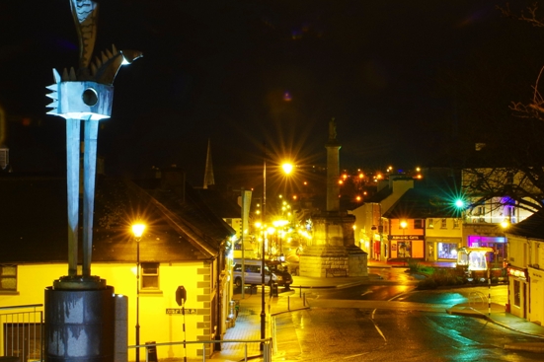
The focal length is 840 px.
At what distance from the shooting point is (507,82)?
30.5 metres

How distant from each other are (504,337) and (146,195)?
1528cm

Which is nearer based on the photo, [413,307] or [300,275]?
[413,307]

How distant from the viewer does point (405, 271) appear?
247ft

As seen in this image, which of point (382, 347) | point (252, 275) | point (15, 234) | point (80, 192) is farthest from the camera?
point (252, 275)

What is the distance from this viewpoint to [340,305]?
4702 centimetres

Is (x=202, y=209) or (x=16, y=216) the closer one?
(x=16, y=216)

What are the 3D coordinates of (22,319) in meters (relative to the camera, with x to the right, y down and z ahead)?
(-5.88, 3.25, 20.12)

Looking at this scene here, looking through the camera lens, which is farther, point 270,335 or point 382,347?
point 270,335

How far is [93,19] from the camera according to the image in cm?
1247

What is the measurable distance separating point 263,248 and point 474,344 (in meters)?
11.8

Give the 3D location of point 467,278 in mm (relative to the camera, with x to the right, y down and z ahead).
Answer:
(15167, 7572, 65498)

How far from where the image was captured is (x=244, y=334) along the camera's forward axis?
3559 cm

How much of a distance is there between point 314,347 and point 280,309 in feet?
51.2

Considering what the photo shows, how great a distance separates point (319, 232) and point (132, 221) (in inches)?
1365

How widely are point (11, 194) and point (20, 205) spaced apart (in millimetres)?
939

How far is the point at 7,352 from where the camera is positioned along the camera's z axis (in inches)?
698

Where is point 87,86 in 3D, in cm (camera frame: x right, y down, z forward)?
(-267, -137, 1221)

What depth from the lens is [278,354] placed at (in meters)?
27.9

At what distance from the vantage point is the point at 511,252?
47.2 metres

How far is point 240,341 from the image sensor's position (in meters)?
14.6

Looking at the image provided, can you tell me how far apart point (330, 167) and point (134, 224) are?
39.4 m

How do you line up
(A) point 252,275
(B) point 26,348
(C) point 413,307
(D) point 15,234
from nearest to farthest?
(B) point 26,348
(D) point 15,234
(C) point 413,307
(A) point 252,275
